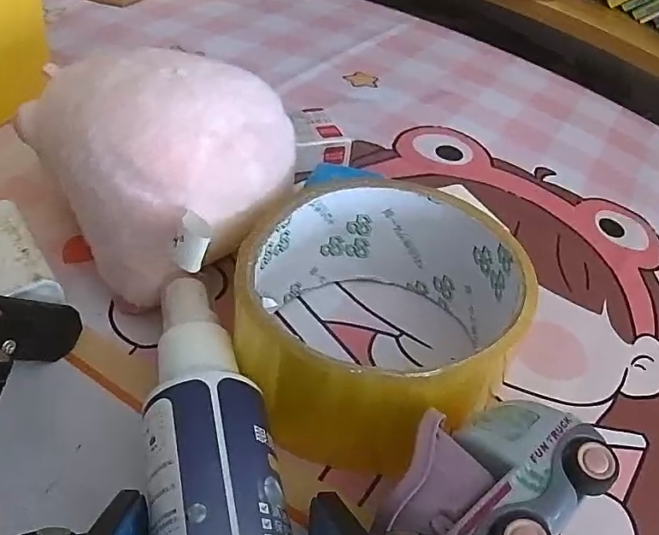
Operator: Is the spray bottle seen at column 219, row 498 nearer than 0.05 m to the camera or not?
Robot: no
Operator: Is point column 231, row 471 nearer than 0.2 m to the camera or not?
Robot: yes
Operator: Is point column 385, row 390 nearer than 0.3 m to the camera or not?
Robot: yes
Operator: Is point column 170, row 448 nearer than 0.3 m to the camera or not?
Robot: yes
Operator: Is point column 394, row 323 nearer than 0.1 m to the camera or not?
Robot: no
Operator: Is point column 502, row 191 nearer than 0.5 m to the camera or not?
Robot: yes
